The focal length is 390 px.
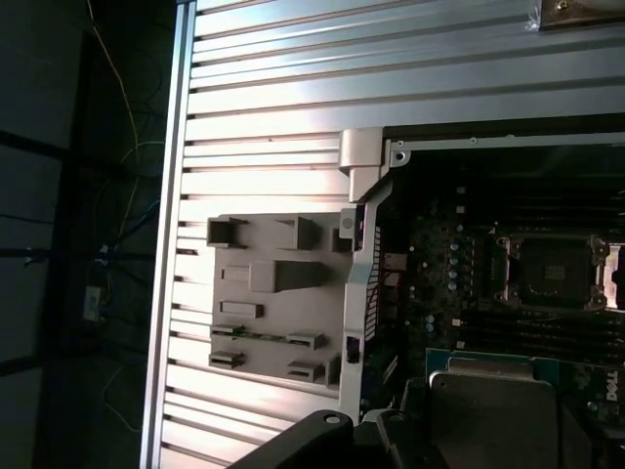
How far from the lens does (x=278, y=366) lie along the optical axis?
1.363 ft

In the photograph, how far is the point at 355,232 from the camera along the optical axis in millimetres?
281

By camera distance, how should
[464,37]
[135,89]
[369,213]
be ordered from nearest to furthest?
[369,213], [464,37], [135,89]

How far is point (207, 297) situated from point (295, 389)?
0.505 feet

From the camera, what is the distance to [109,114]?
66.48 inches

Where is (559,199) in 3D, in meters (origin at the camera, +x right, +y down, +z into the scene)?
(0.206, -0.033, 0.318)

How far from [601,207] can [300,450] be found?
0.329m

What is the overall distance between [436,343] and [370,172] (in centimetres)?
17.0

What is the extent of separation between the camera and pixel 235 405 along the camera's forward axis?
461 millimetres

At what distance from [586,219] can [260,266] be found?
270mm

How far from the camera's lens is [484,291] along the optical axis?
1.083 ft

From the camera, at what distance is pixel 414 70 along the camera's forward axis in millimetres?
401

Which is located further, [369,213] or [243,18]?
[243,18]

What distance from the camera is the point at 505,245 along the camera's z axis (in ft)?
1.071

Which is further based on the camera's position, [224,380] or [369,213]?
[224,380]

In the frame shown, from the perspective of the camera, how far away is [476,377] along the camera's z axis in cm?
14.3

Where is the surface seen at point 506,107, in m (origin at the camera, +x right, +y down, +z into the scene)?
(0.190, -0.129, 0.375)
